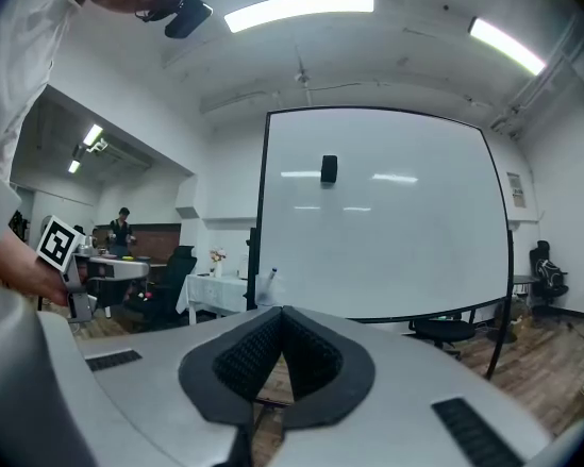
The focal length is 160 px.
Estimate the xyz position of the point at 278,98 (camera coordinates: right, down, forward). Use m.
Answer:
(-0.163, -1.811, 1.761)

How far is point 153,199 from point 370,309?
393.6 centimetres

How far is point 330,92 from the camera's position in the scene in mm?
1754

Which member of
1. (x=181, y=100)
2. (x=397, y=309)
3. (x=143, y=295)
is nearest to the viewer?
(x=397, y=309)

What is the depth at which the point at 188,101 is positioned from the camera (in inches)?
69.30

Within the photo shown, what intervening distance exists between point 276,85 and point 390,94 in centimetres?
161.7

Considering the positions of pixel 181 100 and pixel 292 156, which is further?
pixel 181 100

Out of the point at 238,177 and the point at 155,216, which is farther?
the point at 155,216

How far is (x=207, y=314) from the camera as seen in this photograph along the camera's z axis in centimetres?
217.4

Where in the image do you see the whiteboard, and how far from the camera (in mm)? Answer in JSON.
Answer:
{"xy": [382, 212], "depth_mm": 566}

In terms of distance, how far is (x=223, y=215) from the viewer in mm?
2166

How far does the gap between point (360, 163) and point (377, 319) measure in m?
0.602

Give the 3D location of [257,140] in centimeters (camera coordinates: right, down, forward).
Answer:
(-50.5, -140.5, 219.4)

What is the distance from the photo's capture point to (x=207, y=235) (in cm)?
231.2

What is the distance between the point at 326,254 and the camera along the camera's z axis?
573mm

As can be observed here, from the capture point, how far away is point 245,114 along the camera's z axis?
85.35 inches

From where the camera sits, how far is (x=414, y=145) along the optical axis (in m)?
0.566

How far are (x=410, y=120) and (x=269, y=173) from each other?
0.728 metres
